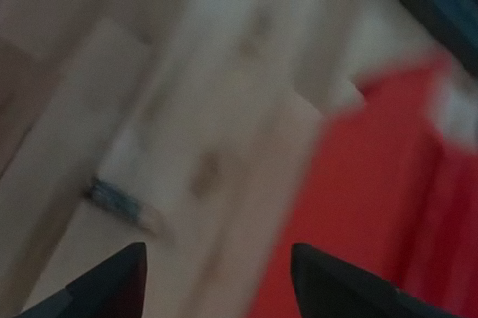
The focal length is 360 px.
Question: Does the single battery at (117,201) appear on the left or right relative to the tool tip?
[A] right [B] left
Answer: [B]

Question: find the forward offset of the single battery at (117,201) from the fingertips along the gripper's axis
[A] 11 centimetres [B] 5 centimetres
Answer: [A]

